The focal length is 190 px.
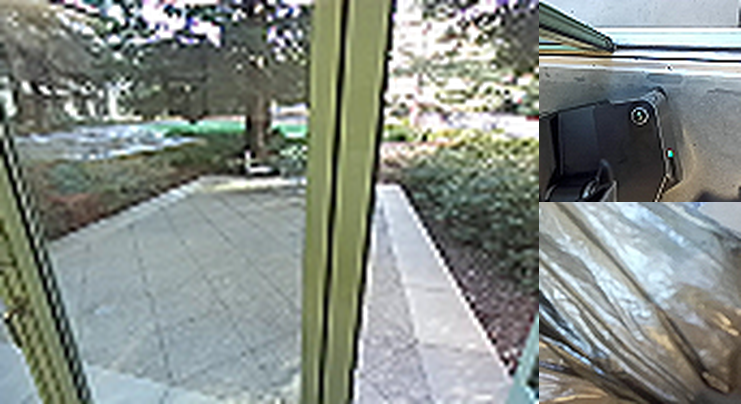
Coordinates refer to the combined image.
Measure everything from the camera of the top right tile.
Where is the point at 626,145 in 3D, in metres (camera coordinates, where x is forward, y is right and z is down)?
(0.654, -0.046, 0.148)

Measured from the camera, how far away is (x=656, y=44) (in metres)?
0.843

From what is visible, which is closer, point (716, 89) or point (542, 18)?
point (542, 18)

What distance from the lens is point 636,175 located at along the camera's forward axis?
25.17 inches

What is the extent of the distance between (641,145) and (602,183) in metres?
0.178

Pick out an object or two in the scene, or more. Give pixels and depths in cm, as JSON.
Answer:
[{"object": "sill", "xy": [711, 39], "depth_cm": 76.5}]

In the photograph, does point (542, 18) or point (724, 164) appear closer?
point (542, 18)

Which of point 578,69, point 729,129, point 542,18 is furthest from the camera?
point 578,69

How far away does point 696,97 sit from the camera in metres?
0.815

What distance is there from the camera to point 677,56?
831 millimetres

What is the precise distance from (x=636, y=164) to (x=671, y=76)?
1.328 ft

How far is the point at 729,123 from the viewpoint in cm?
78.1

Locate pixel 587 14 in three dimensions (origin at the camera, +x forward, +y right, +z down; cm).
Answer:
(92.8, -24.7, -41.2)

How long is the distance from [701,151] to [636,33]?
1.934ft

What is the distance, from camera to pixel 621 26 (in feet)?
2.892

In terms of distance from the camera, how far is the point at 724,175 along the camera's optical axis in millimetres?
797

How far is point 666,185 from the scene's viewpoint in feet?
2.054

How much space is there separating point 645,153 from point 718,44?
515mm
